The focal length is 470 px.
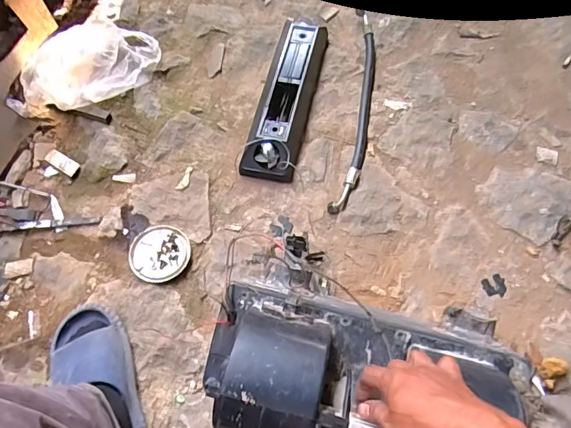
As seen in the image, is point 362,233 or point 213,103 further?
point 213,103

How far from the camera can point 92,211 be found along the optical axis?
0.881m

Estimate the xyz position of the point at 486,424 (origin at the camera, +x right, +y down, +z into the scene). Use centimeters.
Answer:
(15.1, 15.8, 35.1)

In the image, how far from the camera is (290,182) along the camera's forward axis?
2.943 feet

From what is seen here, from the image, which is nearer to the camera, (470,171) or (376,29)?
(470,171)

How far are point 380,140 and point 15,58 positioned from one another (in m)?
0.736

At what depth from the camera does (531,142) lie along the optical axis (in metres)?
0.922

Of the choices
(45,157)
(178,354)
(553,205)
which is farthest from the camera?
(45,157)

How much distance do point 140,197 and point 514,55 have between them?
33.13 inches

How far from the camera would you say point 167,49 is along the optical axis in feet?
3.394

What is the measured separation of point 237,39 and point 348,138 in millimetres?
345

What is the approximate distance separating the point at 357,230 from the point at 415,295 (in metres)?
0.152

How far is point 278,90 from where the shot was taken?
91.9 cm

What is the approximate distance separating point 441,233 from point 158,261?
50.4 centimetres

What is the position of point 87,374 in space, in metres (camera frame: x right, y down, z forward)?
(-0.286, 0.232, 0.678)

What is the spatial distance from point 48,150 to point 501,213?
89.4cm

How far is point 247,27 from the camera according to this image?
41.53 inches

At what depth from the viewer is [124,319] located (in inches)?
30.31

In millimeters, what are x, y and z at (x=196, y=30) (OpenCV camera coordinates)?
(-201, -412, 1055)

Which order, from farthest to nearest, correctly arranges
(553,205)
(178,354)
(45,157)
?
(45,157) → (553,205) → (178,354)

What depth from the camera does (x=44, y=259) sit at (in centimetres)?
84.2

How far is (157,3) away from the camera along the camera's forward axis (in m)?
1.104

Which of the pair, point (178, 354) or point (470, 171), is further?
point (470, 171)
